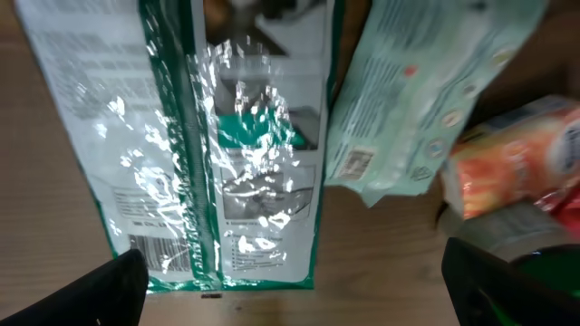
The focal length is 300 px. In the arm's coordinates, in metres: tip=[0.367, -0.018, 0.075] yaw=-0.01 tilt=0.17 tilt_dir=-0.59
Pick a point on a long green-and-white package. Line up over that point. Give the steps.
Long green-and-white package: at (190, 93)
Going straight down, the gripper lands at: (268, 162)
Offset right in the picture ≈ -0.034 m
Offset up in the picture ≈ 0.039 m
Picture right, in the arm's axes = (cos(yaw), sin(yaw)) = (cos(-0.01), sin(-0.01)) = (1.000, -0.010)
Picture up, in the arm's axes = (-sin(yaw), cos(yaw)) = (0.010, 1.000)
Move = offset right · picture right + offset up · picture up = -0.034 · (1.000, -0.010) + 0.039 · (0.010, 1.000) = (-0.034, 0.039) m
Goal = tip + move = (0.367, -0.018) + (-0.034, 0.039) = (0.333, 0.021) m
Length of the move = √((-0.034)² + 0.039²) = 0.052 m
Lined up already (within 0.02 m)? 0.052 ≥ 0.02, so no
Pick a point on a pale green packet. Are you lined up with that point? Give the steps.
Pale green packet: at (438, 45)
Going straight down, the gripper lands at: (268, 162)
Offset right in the picture ≈ 0.075 m
Offset up in the picture ≈ 0.058 m
Picture right, in the arm's axes = (cos(yaw), sin(yaw)) = (cos(-0.01), sin(-0.01)) = (1.000, -0.010)
Picture up, in the arm's axes = (-sin(yaw), cos(yaw)) = (0.010, 1.000)
Move = offset right · picture right + offset up · picture up = 0.075 · (1.000, -0.010) + 0.058 · (0.010, 1.000) = (0.076, 0.057) m
Goal = tip + move = (0.367, -0.018) + (0.076, 0.057) = (0.443, 0.039) m
Length of the move = √(0.076² + 0.057²) = 0.095 m
Lined up (within 0.02 m)? 0.095 ≥ 0.02, so no
